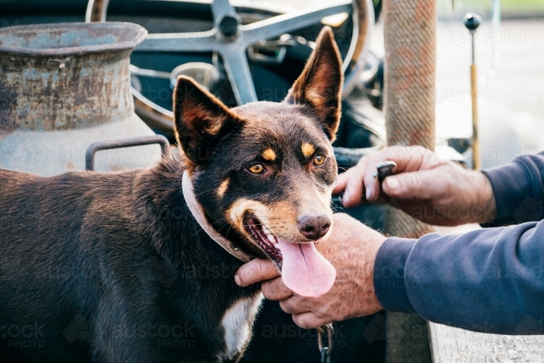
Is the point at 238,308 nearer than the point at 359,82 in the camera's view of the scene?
Yes

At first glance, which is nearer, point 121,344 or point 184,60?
point 121,344

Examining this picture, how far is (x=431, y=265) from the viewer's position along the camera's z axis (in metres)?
1.80

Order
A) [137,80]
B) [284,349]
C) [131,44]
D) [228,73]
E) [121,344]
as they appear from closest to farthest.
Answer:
[121,344] → [131,44] → [284,349] → [228,73] → [137,80]

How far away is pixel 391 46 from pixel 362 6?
0.84 meters

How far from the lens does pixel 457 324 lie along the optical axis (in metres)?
1.81

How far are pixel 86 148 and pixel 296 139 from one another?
3.29 feet

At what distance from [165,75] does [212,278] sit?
2.64 meters

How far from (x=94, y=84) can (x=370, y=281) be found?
1425 mm

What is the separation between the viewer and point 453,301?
177 centimetres

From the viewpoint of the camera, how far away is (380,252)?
1.94 metres

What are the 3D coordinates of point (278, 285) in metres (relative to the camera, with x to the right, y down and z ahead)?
(0.02, 0.37, 1.99)

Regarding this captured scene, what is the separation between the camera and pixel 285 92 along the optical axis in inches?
185

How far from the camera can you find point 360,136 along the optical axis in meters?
4.10

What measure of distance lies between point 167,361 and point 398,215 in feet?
5.81

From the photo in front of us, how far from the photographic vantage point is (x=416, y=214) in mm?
2658

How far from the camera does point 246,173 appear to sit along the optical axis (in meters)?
1.91

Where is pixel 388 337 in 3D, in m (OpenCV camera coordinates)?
(0.66, 0.88, 3.21)

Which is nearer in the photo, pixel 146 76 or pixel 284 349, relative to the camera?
pixel 284 349

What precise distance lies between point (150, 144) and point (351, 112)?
2116 millimetres

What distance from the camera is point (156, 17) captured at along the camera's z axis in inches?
192

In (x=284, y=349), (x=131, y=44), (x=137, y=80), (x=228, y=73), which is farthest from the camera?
(x=137, y=80)

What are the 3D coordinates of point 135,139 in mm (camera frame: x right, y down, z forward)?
(-545, -167, 2264)
